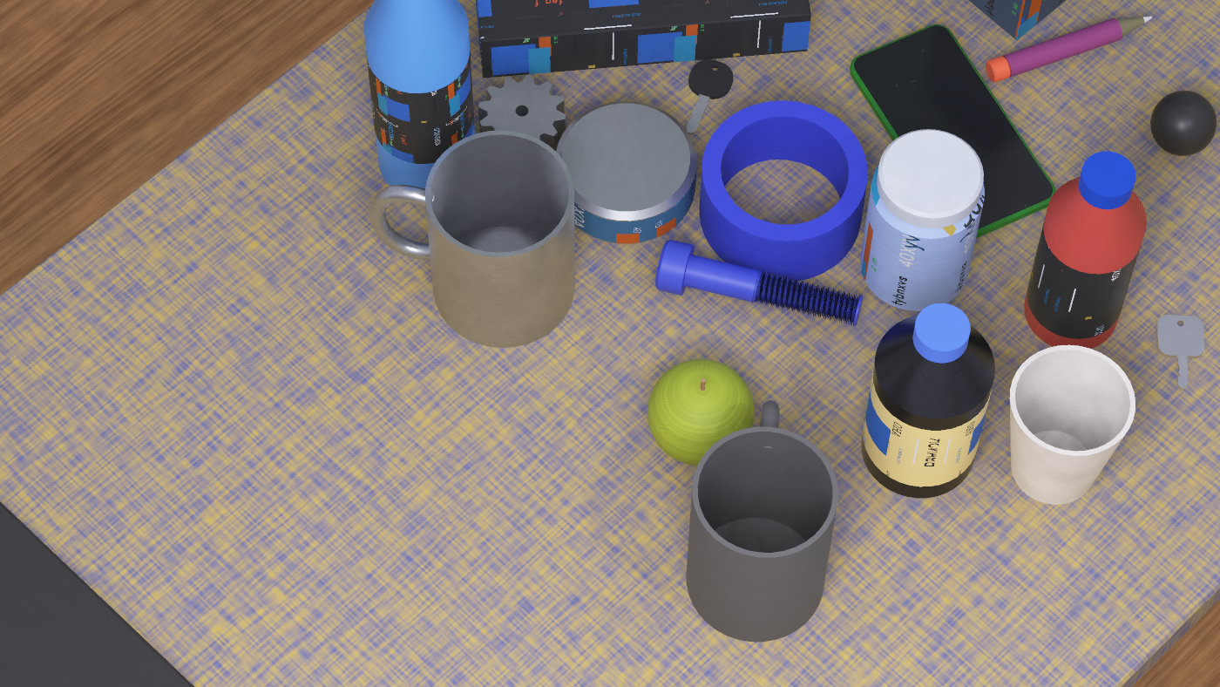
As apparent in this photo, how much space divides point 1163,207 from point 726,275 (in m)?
0.28

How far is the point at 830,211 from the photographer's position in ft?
5.95

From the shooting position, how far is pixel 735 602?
5.550 ft

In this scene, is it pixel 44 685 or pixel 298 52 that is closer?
pixel 44 685

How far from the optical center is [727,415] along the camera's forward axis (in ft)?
5.72

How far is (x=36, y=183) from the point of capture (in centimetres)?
289.1

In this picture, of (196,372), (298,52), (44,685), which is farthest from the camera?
(298,52)

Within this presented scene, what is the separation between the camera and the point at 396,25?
1734 millimetres

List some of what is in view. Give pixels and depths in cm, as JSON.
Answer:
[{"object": "bolt", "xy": [748, 284], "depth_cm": 181.7}, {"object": "gear", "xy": [524, 110], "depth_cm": 188.4}]

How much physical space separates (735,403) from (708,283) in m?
0.10

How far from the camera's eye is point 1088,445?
1.78 metres

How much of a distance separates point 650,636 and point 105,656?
0.995 ft

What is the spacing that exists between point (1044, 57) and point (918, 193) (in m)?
0.21

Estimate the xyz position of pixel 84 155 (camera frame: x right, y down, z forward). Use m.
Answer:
(-0.495, -0.177, 2.906)

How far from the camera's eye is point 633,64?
1.92m

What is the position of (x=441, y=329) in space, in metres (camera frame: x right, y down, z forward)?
(-0.100, -0.008, 1.828)

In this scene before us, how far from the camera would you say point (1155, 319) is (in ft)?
6.02
